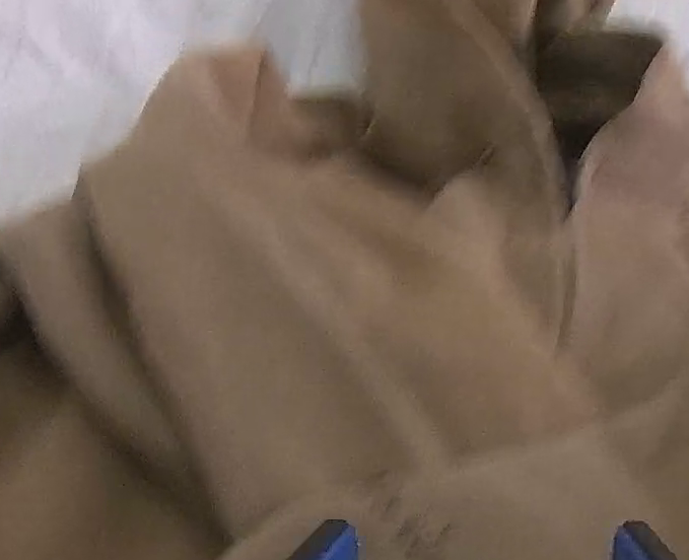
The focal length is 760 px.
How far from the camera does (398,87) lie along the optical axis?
0.518 meters

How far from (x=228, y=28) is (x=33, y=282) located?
374mm

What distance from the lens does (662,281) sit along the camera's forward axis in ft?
1.372

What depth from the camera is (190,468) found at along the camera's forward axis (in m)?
0.248

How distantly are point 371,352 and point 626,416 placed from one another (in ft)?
0.371

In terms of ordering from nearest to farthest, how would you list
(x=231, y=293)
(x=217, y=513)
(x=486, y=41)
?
(x=217, y=513) < (x=231, y=293) < (x=486, y=41)

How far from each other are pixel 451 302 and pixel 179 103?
0.163m

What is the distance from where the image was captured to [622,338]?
363 mm

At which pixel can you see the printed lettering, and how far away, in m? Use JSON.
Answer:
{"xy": [449, 557], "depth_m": 0.218}

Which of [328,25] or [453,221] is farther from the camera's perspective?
[328,25]

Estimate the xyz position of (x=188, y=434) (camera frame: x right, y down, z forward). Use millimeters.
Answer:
(-52, 49, 246)

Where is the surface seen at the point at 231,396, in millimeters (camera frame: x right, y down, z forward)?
(-37, 37, 252)

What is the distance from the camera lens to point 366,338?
0.946ft

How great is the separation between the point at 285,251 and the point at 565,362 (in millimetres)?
126

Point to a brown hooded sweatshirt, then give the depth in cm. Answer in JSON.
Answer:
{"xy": [449, 293], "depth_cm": 32.2}

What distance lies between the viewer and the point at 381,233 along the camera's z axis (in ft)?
1.153

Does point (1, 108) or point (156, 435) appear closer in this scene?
point (156, 435)

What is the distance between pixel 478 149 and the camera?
0.479 meters

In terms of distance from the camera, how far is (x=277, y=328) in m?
0.274
